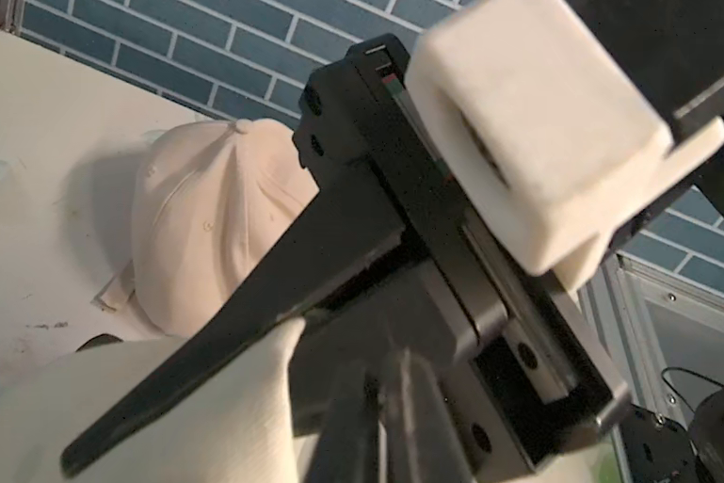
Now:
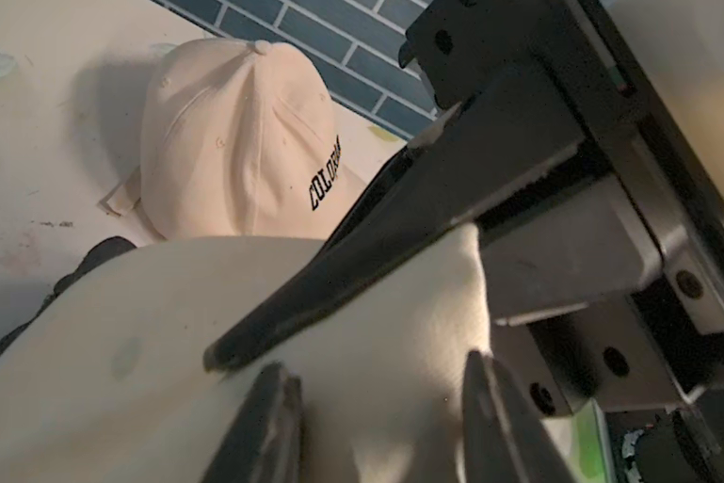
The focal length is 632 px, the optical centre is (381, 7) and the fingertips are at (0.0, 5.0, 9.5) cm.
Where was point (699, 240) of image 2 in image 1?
[533, 312]
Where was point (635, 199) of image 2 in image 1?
[451, 281]
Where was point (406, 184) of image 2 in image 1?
[250, 283]
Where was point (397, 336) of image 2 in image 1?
[220, 429]
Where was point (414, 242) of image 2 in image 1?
[243, 340]
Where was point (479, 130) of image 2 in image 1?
[313, 230]
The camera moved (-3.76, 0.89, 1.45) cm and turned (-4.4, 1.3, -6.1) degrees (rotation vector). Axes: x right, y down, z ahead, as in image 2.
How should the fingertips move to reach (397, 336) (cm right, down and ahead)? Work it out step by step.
Match in image 1: (220, 429)
Lens distortion: small
With the camera's turn undone = (220, 429) rotated by (4.4, -1.3, 6.1) degrees = (172, 346)
Parallax in x = 172 − 397 = -225 px
Pixels from centre = 172 − 381 = -209 px
Depth = (focal length × move right − pixels from centre × move ahead) / parallax = (632 × (-3.76) − (-209) × 1.45) / (-225) = (-2376.32 − (-303.05)) / (-225) = -2073.27 / (-225) = 9.2 cm
Right of the camera ≈ 0.2 cm
Down from the camera ≈ 4.5 cm
Offset = (right, down, depth) − fingertips = (0.2, 4.5, 9.2) − (0.0, 5.0, 9.5) = (0.2, -0.5, -0.3) cm
Between the fingers? yes
